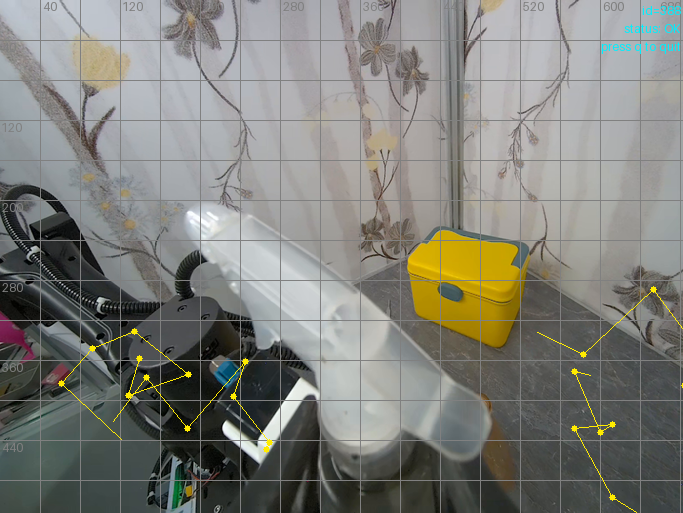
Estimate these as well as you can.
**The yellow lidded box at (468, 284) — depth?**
approx. 514 mm

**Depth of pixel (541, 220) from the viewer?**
approx. 634 mm

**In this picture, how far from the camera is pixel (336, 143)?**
approx. 701 mm

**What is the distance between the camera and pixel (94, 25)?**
approx. 503 mm

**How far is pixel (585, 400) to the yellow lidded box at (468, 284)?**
approx. 251 mm

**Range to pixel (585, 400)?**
approx. 446 mm

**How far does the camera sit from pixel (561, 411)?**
approx. 444 mm

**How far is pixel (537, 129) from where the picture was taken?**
approx. 571 mm

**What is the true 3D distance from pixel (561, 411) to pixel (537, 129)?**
approx. 507 mm

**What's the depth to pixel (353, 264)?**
approx. 875 mm

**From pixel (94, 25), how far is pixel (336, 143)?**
approx. 447 mm

